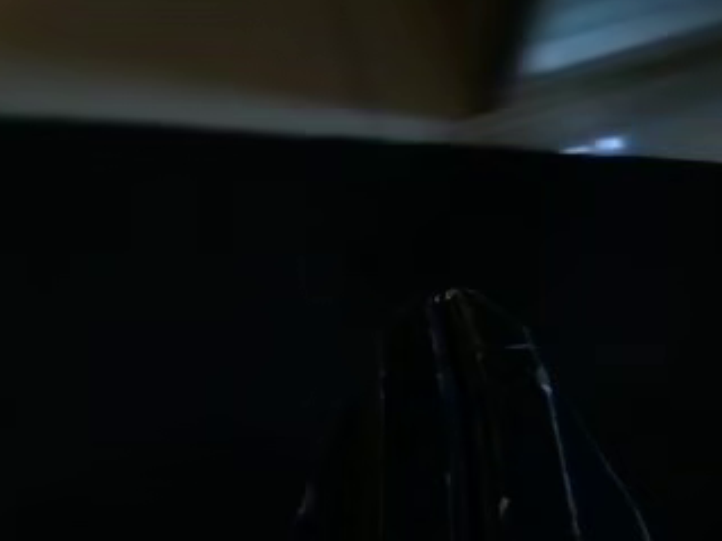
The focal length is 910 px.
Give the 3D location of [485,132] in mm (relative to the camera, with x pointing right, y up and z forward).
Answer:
(87, 97, 631)

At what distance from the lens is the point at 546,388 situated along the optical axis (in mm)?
86

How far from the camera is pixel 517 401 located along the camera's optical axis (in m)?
0.08

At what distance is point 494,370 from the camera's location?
8.7 centimetres

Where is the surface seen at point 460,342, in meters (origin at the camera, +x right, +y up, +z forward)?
(0.010, -0.007, 0.091)

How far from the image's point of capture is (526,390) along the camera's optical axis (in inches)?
3.33

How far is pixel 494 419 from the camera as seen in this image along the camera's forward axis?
0.263 feet

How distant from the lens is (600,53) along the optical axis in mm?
551

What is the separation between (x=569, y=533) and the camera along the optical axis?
71 millimetres

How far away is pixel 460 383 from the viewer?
85 mm

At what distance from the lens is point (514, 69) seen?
1.697 ft
